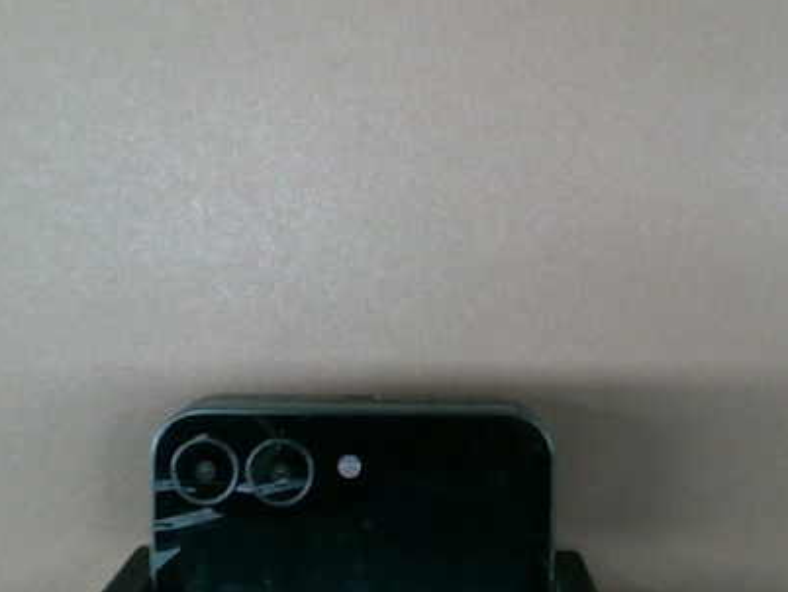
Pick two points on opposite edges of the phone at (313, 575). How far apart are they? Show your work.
True size: about 6.9 cm
Endpoints: (155, 575), (551, 575)
Size in the image = 551 - 155 = 396 px
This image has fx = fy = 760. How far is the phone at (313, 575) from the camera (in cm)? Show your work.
Distance = focal length * true size / size in the image = 760 * 6.9 / 396 = 13.2 cm
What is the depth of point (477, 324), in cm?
15.1
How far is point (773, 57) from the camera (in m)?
0.154
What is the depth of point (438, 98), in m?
0.151
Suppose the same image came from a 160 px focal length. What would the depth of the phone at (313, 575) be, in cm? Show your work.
Distance = focal length * true size / size in the image = 160 * 6.9 / 396 = 2.8 cm
